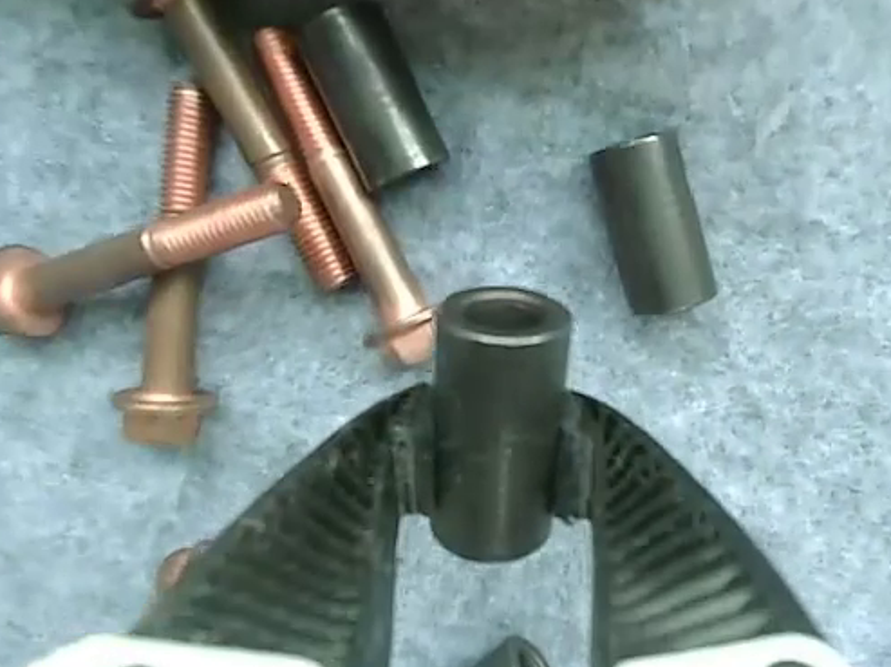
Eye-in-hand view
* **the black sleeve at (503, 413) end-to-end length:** 3.8 cm.
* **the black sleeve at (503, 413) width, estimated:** 1.7 cm.
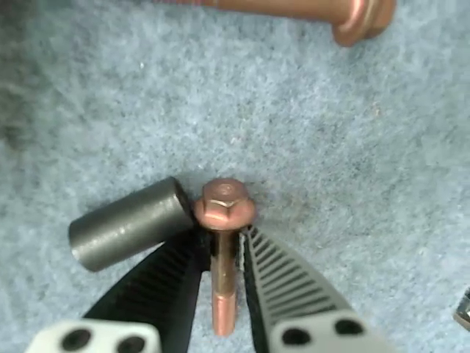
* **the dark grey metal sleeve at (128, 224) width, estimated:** 1.7 cm.
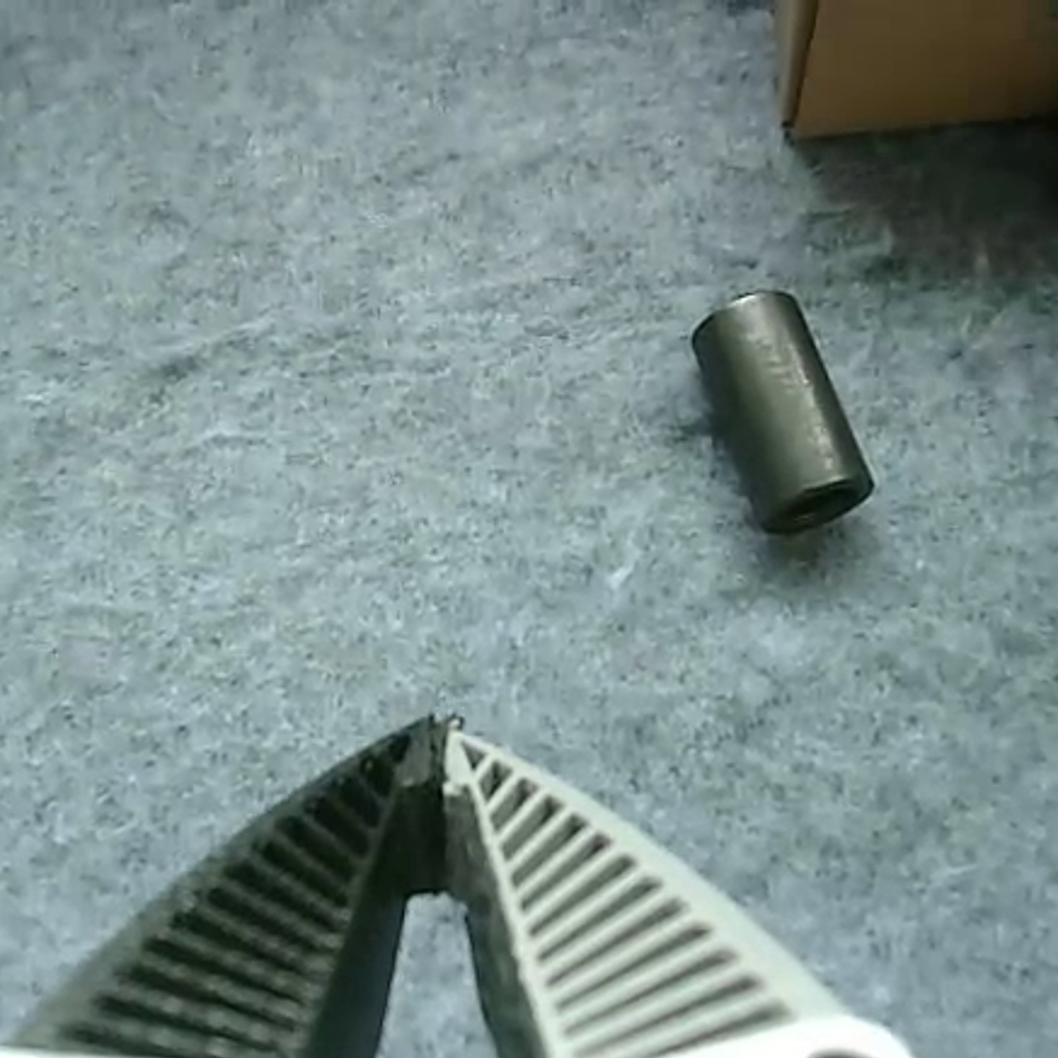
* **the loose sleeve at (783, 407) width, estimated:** 1.8 cm.
